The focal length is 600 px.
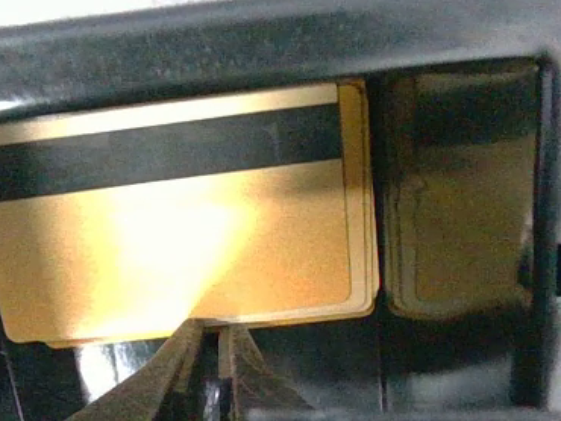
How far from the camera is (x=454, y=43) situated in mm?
70

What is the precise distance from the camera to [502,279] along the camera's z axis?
0.283 ft

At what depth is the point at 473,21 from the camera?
0.229 feet

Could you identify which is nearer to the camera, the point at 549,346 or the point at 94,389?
the point at 549,346

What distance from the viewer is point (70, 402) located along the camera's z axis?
15.3 cm

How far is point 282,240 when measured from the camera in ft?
0.466

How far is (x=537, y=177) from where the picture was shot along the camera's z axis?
0.074 m

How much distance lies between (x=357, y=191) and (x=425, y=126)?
3.3 cm

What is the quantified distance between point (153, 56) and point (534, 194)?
0.158 feet

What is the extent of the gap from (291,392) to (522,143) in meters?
0.052

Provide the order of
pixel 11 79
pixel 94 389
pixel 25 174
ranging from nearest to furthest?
1. pixel 11 79
2. pixel 25 174
3. pixel 94 389

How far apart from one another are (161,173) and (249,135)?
2.2cm

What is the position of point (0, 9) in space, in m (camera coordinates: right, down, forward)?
(-0.063, -0.046, 0.134)

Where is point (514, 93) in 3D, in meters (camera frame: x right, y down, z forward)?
(0.029, -0.014, 0.078)

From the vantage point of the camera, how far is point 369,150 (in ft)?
0.459

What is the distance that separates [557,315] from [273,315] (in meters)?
0.080

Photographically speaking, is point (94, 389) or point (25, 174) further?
point (94, 389)

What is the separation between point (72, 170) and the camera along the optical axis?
13.3 centimetres

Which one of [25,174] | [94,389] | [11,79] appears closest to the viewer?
[11,79]

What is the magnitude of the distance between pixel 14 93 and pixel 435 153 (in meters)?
0.070

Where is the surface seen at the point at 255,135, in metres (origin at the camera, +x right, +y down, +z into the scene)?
(-0.006, -0.017, 0.135)

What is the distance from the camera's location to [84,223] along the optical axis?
0.448 feet

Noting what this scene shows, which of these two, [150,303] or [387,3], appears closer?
[387,3]
